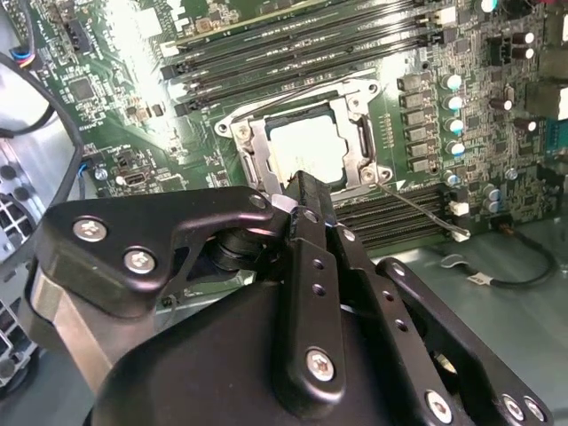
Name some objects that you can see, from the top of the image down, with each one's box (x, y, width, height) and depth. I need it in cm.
green motherboard: [31, 0, 531, 254]; 21.6 cm
black cable: [18, 0, 18, 56]; 18.8 cm
black cable: [0, 52, 84, 228]; 18.2 cm
black cable: [0, 105, 55, 33]; 22.1 cm
black cable: [422, 246, 57, 30]; 23.4 cm
black cable: [159, 295, 20, 37]; 26.4 cm

